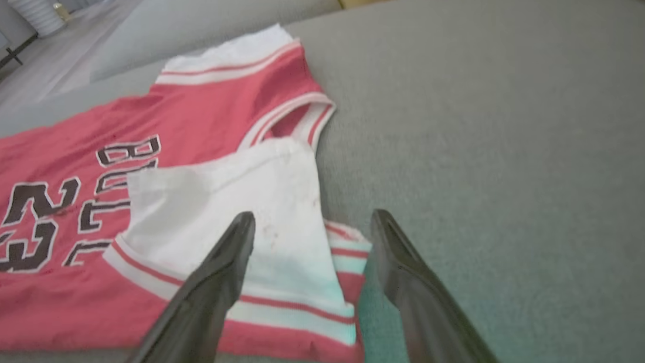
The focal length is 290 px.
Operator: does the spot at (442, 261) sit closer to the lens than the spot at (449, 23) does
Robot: Yes
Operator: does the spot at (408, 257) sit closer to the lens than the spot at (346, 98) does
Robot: Yes
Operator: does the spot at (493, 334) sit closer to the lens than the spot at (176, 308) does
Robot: No
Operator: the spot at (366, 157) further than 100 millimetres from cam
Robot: Yes
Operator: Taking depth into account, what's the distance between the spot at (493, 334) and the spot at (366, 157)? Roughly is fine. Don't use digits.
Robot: One hundred twenty-one millimetres
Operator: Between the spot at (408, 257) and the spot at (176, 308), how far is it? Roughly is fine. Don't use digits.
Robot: Sixty-four millimetres
